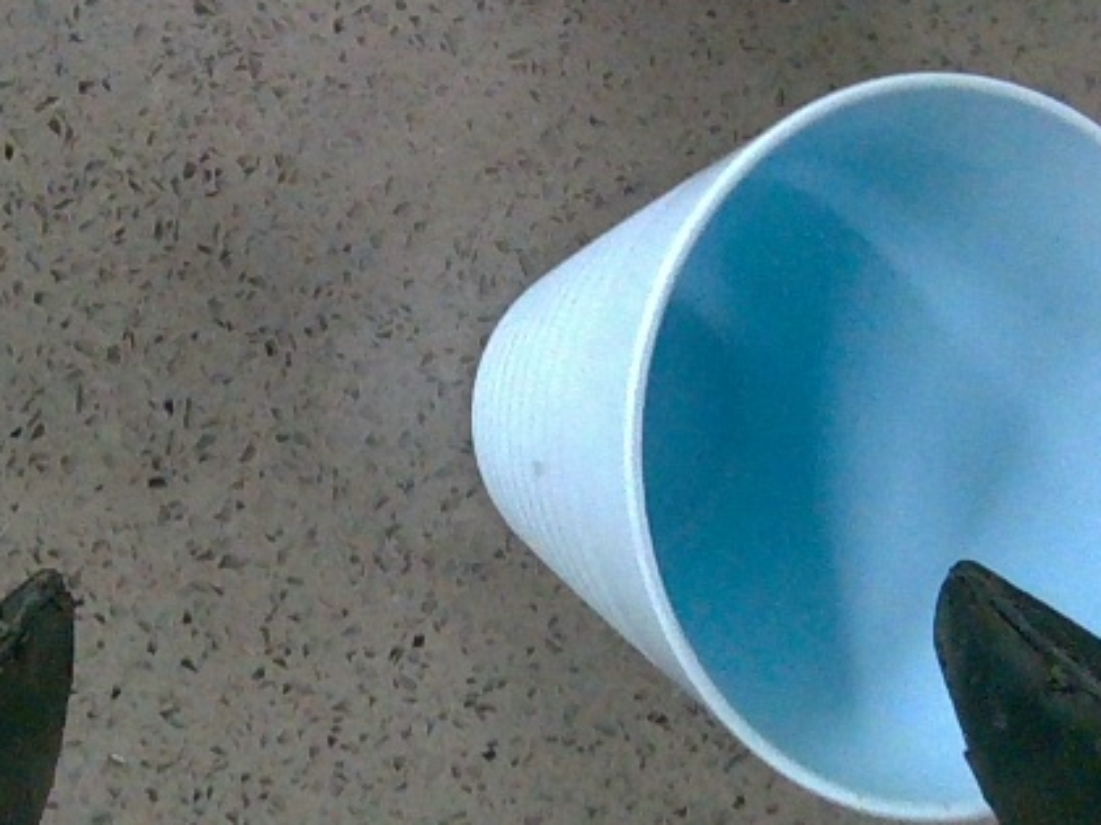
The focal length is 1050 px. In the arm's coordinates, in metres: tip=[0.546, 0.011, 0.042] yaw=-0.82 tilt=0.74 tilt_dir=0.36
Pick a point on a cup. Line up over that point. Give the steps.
Cup: at (918, 336)
Spot straight below the gripper: (306, 559)
Offset right in the image ≈ 0.075 m
Offset up in the image ≈ 0.034 m
Image right, in the arm's axes = (cos(yaw), sin(yaw)) = (cos(-0.82), sin(-0.82)) = (0.682, -0.731)
Image up, in the arm's axes = (-sin(yaw), cos(yaw)) = (0.731, 0.682)
Move = offset right · image right + offset up · image up = 0.075 · (0.682, -0.731) + 0.034 · (0.731, 0.682) = (0.076, -0.032) m
Goal = tip + move = (0.546, 0.011) + (0.076, -0.032) = (0.622, -0.021) m
Distance to move = √(0.076² + (-0.032)²) = 0.082 m
Lined up to begin with (within 0.02 m)? 0.082 ≥ 0.02, so no
